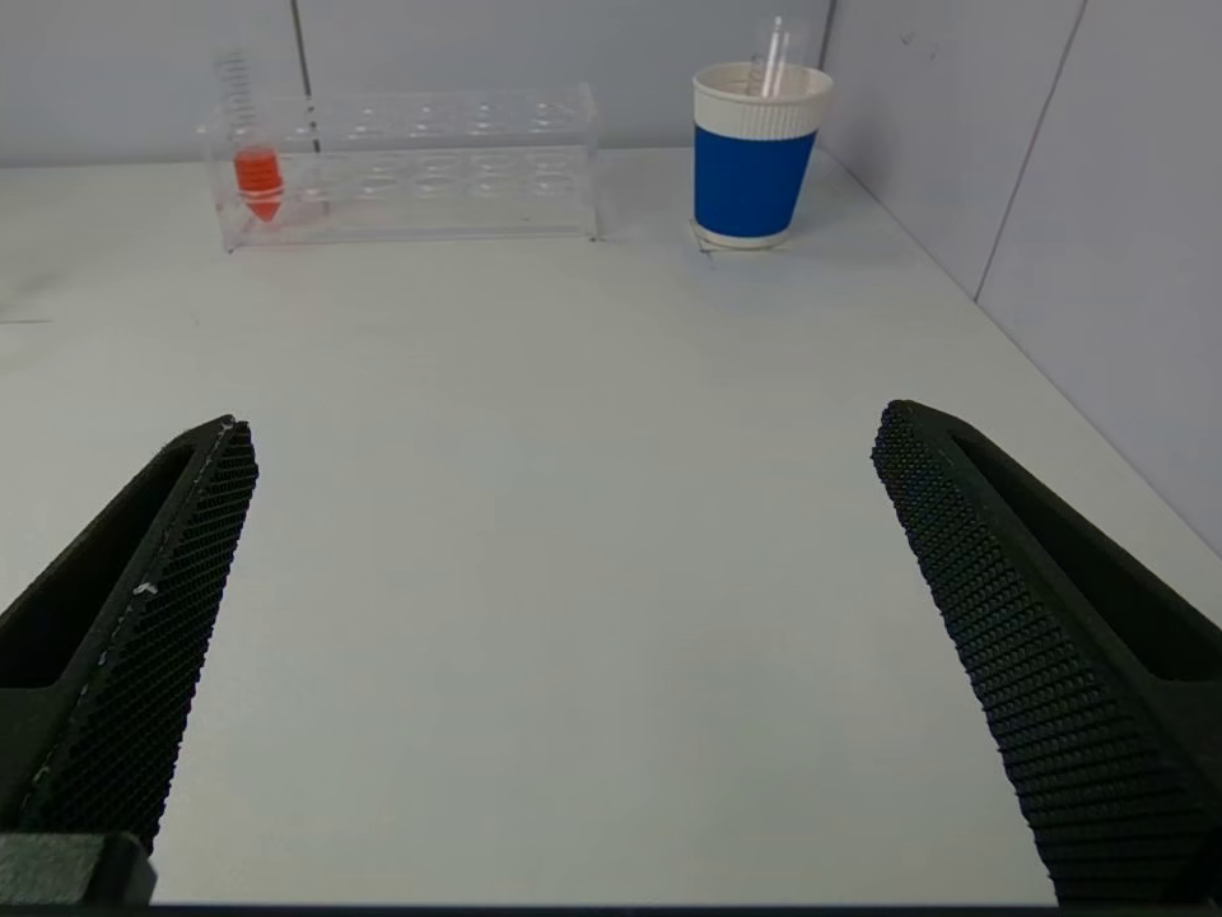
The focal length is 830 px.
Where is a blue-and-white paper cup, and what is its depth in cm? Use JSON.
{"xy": [752, 131], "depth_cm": 45.1}
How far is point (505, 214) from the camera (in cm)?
52.9
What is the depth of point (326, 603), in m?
0.287
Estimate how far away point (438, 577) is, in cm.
29.6
